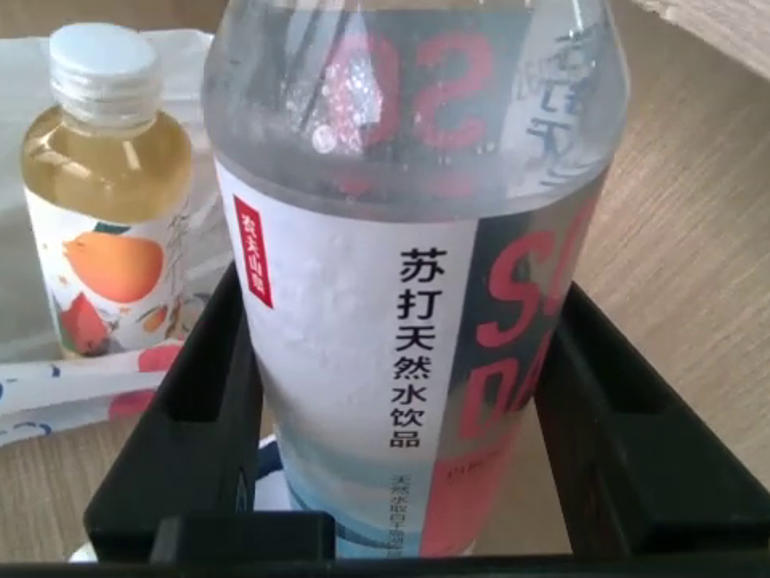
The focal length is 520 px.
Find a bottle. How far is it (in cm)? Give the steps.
Position in the image: (108, 150)
Opposite edges: (26, 191), (188, 191)
Size in pixels = 188 − 26 = 162 px
Physical size ≈ 6.4 cm
Depth = focal length × physical size / size in pixels = 520 × 6.4 / 162 = 20.5 cm
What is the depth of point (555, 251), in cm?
6.9
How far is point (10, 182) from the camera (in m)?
0.33
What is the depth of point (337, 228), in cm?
6.1
